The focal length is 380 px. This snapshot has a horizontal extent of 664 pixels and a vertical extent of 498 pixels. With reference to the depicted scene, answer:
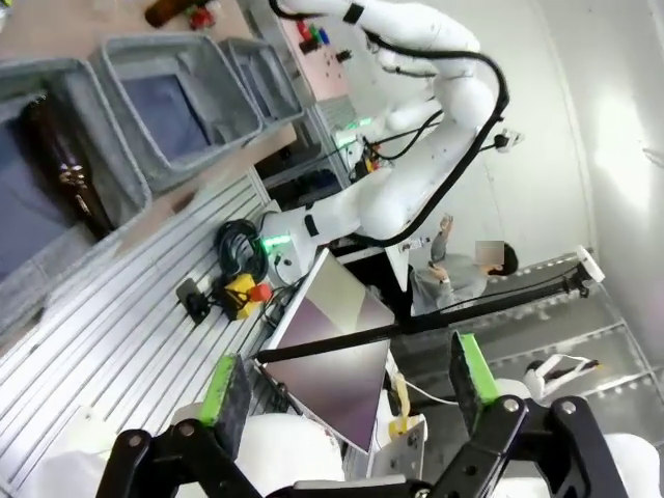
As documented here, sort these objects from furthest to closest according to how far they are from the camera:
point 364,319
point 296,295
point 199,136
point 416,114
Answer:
point 416,114 → point 364,319 → point 296,295 → point 199,136

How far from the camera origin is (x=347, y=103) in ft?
8.155

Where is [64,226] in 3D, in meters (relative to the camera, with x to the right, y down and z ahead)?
(-0.307, -0.033, 0.353)

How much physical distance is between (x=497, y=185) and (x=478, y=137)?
3001 millimetres

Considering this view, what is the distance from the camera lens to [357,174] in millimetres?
2115

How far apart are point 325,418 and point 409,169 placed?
0.608 m

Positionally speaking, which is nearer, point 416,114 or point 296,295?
point 296,295

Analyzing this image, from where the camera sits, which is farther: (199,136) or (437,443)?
(437,443)

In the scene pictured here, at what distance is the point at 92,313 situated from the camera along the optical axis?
49.4 cm

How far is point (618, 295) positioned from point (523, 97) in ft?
6.731

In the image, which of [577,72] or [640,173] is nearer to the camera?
[640,173]

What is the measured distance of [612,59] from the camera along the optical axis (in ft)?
6.292

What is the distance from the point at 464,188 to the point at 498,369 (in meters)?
1.744

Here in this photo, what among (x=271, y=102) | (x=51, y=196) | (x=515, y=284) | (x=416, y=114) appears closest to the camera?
(x=51, y=196)

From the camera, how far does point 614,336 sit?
98.07 inches

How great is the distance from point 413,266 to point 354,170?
1005 millimetres

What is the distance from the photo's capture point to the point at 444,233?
2.698m

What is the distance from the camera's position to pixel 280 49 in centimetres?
162.1

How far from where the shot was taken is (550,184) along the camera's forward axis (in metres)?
3.250

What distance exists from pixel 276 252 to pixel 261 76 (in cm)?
47.8

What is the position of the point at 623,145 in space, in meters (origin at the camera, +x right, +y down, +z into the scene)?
(2.299, -0.868, 2.258)

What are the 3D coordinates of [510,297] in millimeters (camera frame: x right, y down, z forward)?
(271, 64, 528)

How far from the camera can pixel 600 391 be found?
217.8 centimetres
